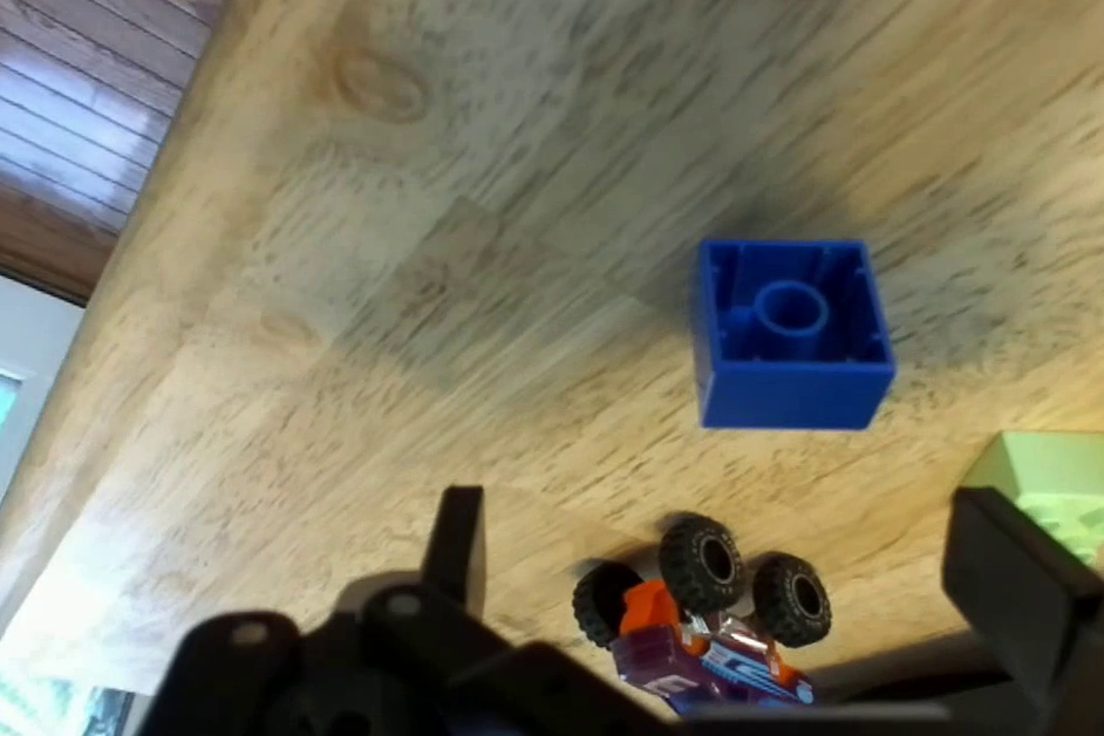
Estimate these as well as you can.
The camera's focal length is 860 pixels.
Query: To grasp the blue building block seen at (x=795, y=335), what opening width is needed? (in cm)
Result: about 3.3 cm
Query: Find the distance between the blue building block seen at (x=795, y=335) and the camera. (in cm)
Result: about 15.2 cm
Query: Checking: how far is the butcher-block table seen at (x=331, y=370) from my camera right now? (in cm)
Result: about 20.5 cm
